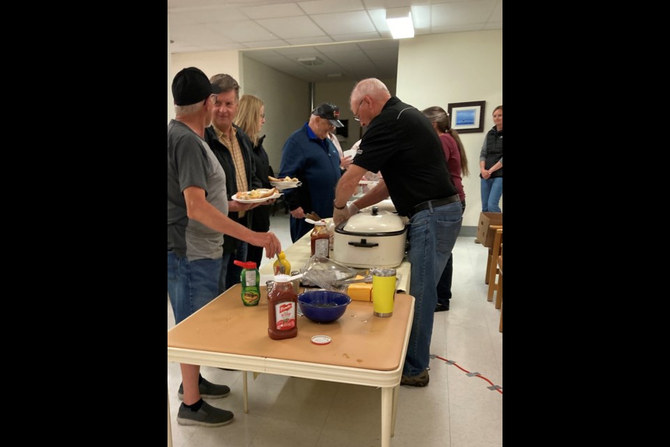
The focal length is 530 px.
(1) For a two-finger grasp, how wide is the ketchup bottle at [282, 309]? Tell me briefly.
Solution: To fit around the ketchup bottle at [282, 309], the fingers should spread 0.11 m.
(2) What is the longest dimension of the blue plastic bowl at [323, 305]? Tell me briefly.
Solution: The longest side of the blue plastic bowl at [323, 305] is approximately 0.21 m.
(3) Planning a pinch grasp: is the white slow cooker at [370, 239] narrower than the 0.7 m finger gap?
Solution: yes
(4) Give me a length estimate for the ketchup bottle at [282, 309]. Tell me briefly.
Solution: The object referred to as the ketchup bottle at [282, 309] is roughly 0.24 m long.
